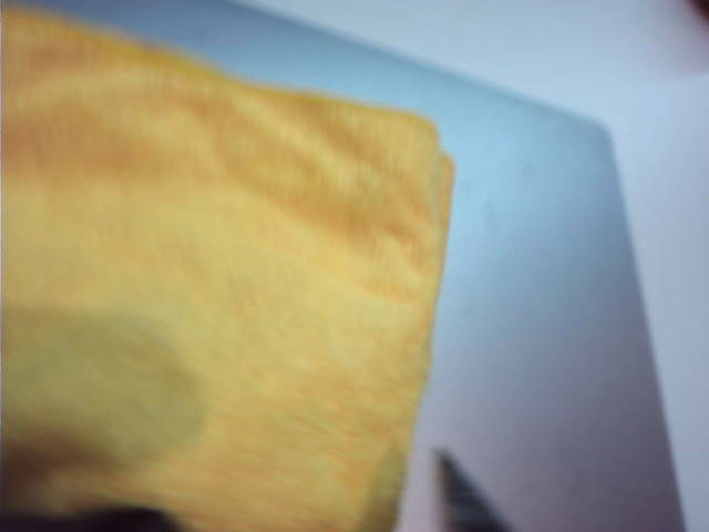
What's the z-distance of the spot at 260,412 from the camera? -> 11.5 cm.
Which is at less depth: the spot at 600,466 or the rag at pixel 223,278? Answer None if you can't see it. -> The rag at pixel 223,278.
